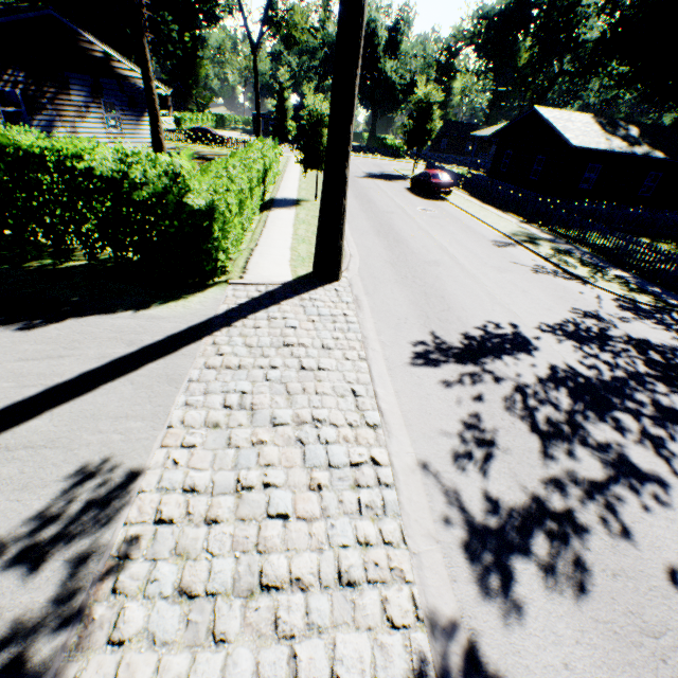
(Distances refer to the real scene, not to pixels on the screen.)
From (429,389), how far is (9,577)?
5.88 m

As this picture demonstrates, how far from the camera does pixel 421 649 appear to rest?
10.2 ft

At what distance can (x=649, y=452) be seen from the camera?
18.4 feet

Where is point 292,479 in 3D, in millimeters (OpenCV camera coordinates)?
(-592, 1802, 4352)

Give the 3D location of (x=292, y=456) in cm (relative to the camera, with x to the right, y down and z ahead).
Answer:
(-63, 161, 466)

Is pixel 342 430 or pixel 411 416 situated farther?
pixel 411 416

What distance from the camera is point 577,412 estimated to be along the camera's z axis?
625cm

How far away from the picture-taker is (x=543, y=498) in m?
4.62

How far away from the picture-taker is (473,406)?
6.05m

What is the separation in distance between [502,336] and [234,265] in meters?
7.64

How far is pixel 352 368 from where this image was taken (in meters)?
6.54

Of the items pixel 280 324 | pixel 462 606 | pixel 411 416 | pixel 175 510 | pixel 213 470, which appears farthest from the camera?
pixel 280 324

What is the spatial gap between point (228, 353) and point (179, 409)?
156 centimetres

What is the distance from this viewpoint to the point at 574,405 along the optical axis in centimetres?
643

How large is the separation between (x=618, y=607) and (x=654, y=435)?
3688 mm

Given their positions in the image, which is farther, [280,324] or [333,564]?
[280,324]

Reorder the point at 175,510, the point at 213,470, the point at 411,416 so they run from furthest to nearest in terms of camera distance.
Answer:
the point at 411,416, the point at 213,470, the point at 175,510

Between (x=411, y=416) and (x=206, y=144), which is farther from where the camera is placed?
(x=206, y=144)

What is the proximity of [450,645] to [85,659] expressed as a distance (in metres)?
3.17

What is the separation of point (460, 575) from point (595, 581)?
5.16ft

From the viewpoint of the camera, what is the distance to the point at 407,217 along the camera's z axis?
1866 cm

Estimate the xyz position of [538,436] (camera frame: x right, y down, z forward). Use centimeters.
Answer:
(330, 162, 560)

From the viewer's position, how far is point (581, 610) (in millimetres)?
3529
